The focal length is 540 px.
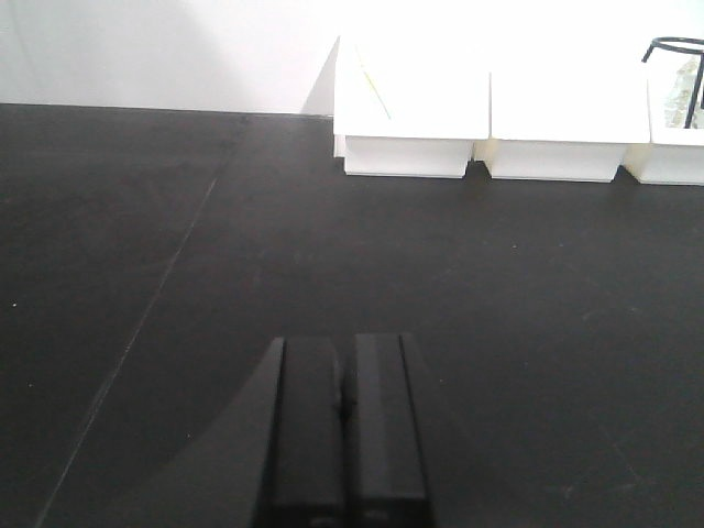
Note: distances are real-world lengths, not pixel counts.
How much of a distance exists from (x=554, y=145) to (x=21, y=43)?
26.77 inches

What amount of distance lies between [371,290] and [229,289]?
0.104 m

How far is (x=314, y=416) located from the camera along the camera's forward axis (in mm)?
88

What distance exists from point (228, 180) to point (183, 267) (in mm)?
163

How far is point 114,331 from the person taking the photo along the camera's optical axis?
35.5 cm

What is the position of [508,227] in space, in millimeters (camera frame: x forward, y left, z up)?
(488, -151, 11)

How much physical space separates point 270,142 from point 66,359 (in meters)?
0.386

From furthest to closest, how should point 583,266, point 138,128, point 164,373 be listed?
point 138,128 → point 583,266 → point 164,373

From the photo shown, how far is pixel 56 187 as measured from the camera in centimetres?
53.9

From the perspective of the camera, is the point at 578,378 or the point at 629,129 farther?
the point at 629,129

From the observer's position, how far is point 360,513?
7.2cm

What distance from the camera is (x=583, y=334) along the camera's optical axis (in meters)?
0.365

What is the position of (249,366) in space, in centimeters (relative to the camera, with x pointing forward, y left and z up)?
(33.0, 5.5, -7.7)

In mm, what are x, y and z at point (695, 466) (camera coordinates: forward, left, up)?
(278, -182, -116)

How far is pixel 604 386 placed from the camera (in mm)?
324

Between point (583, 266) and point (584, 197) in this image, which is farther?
point (584, 197)

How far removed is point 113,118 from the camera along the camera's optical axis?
718mm

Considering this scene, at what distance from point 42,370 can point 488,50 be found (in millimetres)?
619

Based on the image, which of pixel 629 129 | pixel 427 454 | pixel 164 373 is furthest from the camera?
pixel 629 129

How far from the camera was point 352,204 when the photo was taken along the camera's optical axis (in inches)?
20.47

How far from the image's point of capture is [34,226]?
47.1cm

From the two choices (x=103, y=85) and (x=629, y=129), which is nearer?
(x=629, y=129)

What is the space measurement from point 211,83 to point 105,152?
19.4 cm
